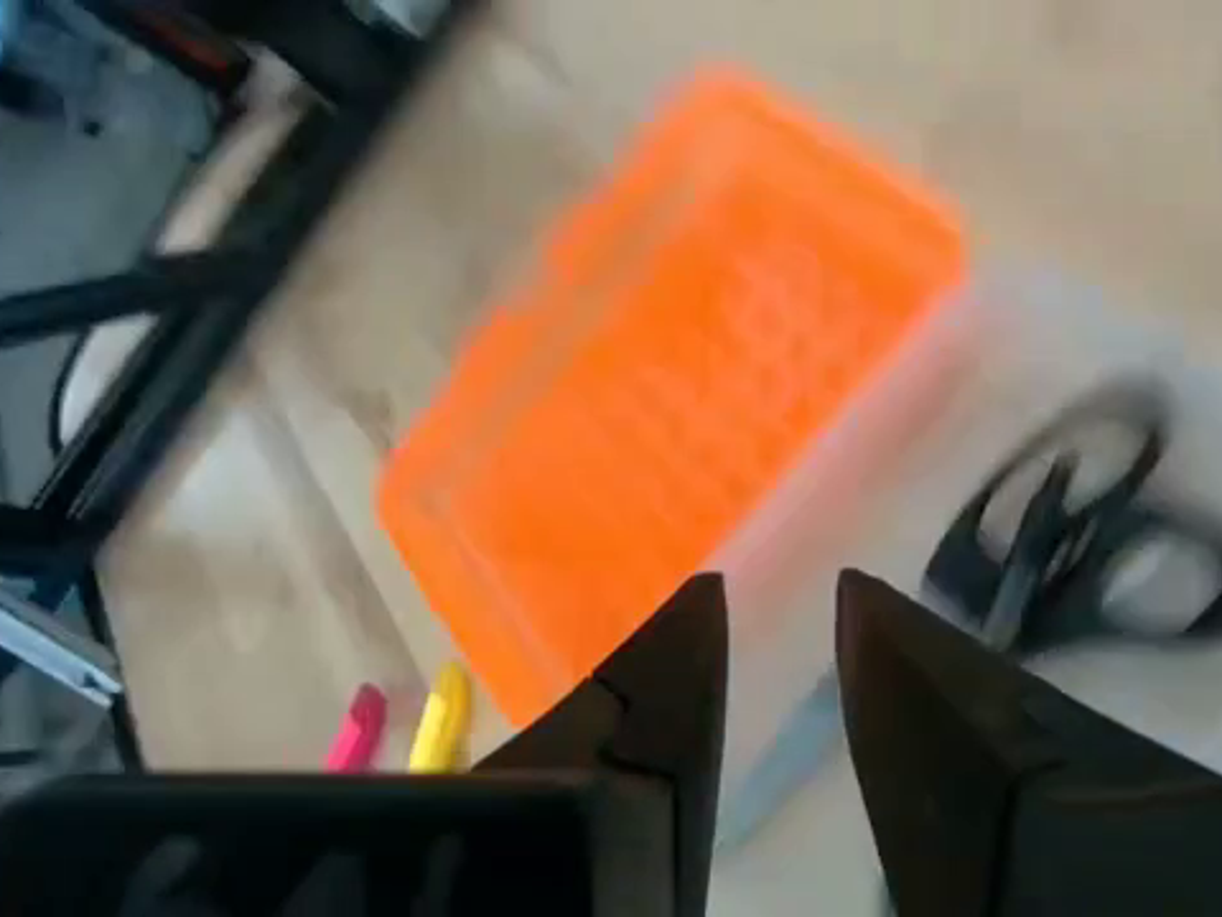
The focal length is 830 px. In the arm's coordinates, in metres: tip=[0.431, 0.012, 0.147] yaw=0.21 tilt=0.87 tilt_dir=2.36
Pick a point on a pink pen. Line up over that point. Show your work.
Pink pen: pixel (352, 752)
Where the gripper would land: (1029, 679)
Gap right in the picture ≈ -0.272 m
Gap up in the picture ≈ -0.021 m
Picture right, in the arm's axes = (cos(yaw), sin(yaw)) = (cos(0.21), sin(0.21)) = (0.978, 0.208)
Picture up, in the arm's axes = (-sin(yaw), cos(yaw)) = (-0.208, 0.978)
Move = gap right · picture right + gap up · picture up = -0.272 · (0.978, 0.208) + (-0.021) · (-0.208, 0.978) = (-0.262, -0.077) m
Goal = tip + move = (0.431, 0.012) + (-0.262, -0.077) = (0.169, -0.065) m
Length of the move = √((-0.262)² + (-0.077)²) = 0.273 m
Lined up already (within 0.02 m)? 0.273 ≥ 0.02, so no
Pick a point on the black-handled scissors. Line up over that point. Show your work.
Black-handled scissors: pixel (1032, 587)
Where the gripper would land: (1029, 679)
Gap right in the picture ≈ 0.006 m
Gap up in the picture ≈ 0.023 m
Picture right, in the arm's axes = (cos(yaw), sin(yaw)) = (cos(0.21), sin(0.21)) = (0.978, 0.208)
Picture up, in the arm's axes = (-sin(yaw), cos(yaw)) = (-0.208, 0.978)
Move = gap right · picture right + gap up · picture up = 0.006 · (0.978, 0.208) + 0.023 · (-0.208, 0.978) = (0.001, 0.024) m
Goal = tip + move = (0.431, 0.012) + (0.001, 0.024) = (0.432, 0.036) m
Length of the move = √(0.001² + 0.024²) = 0.024 m
Lined up already (within 0.02 m)? 0.024 ≥ 0.02, so no
